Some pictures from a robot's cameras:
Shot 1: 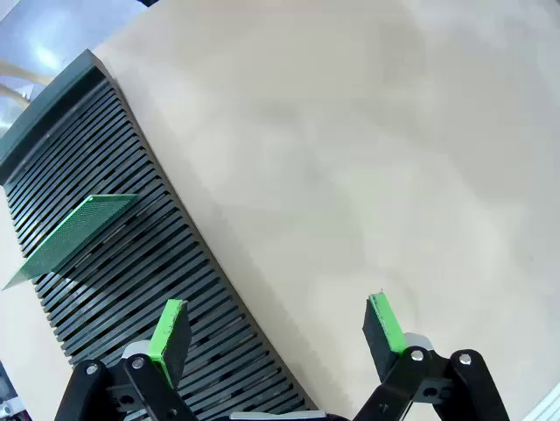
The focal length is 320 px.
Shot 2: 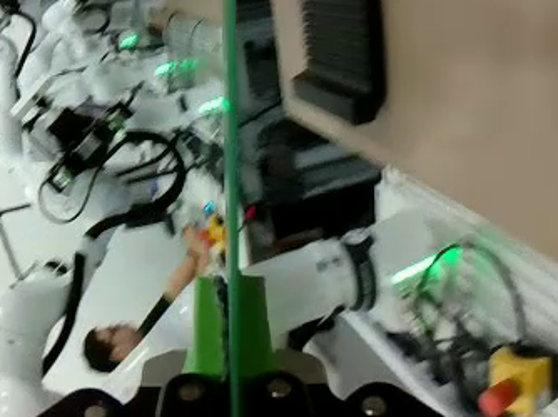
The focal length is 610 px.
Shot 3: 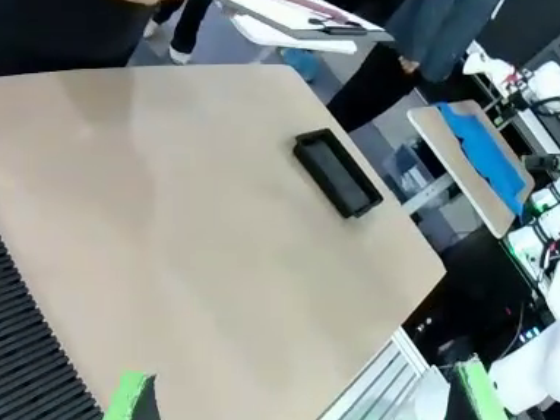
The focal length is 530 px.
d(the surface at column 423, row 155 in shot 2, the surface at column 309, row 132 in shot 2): 195.0 cm
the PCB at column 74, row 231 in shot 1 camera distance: 20.4 cm
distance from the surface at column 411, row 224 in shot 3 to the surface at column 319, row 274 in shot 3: 38.7 cm
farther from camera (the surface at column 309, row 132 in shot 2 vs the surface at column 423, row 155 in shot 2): the surface at column 309, row 132 in shot 2
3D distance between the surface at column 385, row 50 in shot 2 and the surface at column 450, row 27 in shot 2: 13.0 cm
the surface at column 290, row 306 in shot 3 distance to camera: 73.5 cm
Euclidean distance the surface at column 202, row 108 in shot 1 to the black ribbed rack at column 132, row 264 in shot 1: 14.9 cm
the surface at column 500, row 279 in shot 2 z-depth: 80.9 cm
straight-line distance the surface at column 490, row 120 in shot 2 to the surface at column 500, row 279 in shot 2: 35.5 cm
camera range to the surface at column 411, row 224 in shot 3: 113.0 cm
